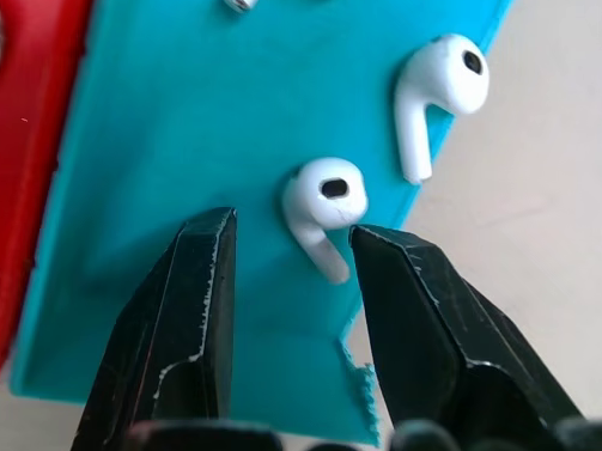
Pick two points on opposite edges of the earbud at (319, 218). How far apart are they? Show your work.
Physical size ~ 2.3 cm
Endpoints: (309, 257), (336, 158)
Size in pixels = sqrt((336 - 309)**2 + (257 - 158)**2) = 103 px
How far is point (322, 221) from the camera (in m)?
0.097
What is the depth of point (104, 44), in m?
0.083
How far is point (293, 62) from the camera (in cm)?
9.4
